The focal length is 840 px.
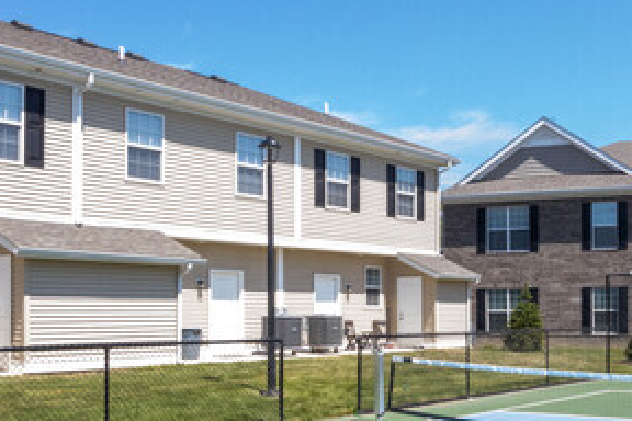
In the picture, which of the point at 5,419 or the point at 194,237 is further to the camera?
the point at 194,237

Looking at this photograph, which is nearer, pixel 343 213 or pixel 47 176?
pixel 47 176

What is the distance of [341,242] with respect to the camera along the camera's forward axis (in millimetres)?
25808

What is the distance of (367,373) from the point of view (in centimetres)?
1887

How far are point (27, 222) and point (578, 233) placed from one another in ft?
64.0

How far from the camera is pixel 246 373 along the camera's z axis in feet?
61.6

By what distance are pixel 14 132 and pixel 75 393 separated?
685cm

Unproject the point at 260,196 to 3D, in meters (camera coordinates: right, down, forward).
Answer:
(-1.46, -0.35, 24.37)

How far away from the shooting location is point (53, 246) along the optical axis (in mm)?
18588

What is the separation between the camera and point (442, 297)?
28.4 meters

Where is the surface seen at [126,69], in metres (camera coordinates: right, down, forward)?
(-4.65, -3.51, 23.14)

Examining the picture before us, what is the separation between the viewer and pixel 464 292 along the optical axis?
29567 mm

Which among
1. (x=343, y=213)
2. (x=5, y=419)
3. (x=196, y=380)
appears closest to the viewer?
(x=5, y=419)

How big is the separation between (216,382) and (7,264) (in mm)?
4935

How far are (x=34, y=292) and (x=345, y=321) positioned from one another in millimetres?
10271

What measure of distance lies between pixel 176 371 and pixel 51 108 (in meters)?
6.45

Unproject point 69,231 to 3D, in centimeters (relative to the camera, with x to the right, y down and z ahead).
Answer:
(-532, 53, 2005)

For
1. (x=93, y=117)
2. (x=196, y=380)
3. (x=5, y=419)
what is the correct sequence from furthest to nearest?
(x=93, y=117), (x=196, y=380), (x=5, y=419)

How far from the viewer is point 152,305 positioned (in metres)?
20.9

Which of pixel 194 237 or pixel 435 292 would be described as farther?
pixel 435 292

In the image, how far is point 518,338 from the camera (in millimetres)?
27633

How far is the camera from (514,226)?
32549 millimetres

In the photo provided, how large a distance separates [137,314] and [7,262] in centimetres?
310
